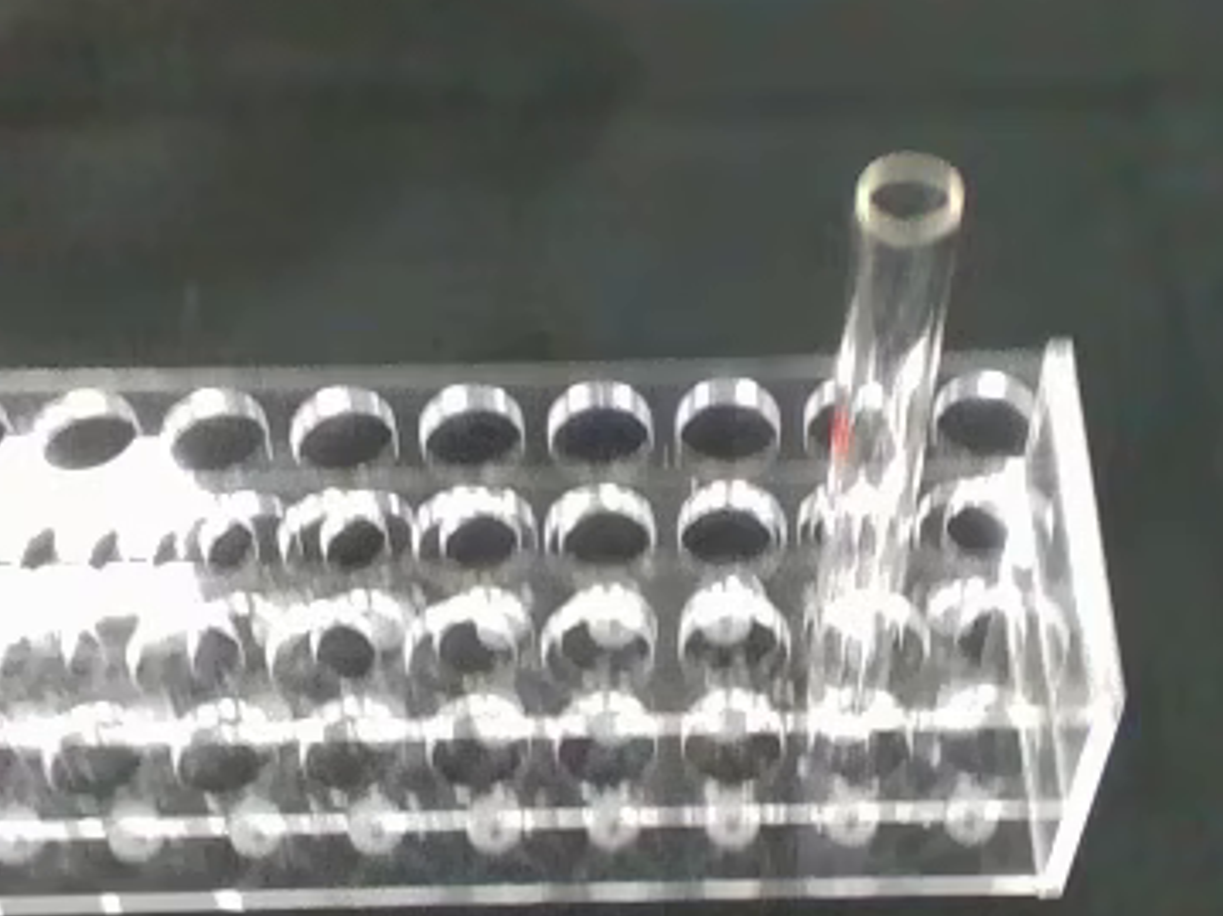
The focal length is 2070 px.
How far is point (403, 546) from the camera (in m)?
0.40
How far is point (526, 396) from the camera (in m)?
0.39
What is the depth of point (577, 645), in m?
0.38
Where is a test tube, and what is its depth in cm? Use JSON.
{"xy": [904, 195], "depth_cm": 31.6}
